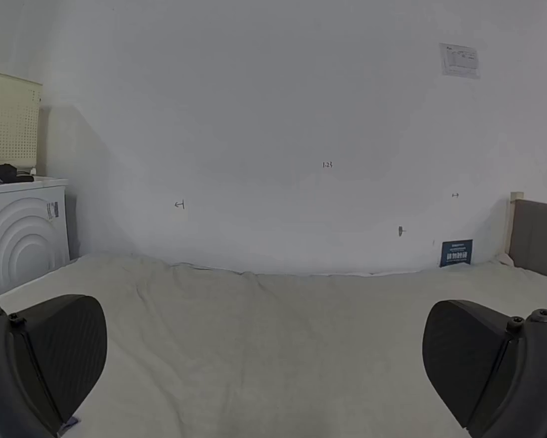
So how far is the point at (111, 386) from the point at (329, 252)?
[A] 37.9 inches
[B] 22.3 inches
A
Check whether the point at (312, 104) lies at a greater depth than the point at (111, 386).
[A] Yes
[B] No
A
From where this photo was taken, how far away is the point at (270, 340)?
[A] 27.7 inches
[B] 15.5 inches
A
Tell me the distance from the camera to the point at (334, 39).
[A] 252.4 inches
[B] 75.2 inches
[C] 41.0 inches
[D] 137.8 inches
C
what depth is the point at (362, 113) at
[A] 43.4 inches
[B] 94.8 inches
A
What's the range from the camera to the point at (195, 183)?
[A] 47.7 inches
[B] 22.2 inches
A
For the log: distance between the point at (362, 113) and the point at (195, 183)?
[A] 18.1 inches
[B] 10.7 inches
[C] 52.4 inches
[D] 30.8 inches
D
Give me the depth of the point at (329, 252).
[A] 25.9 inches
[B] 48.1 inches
B
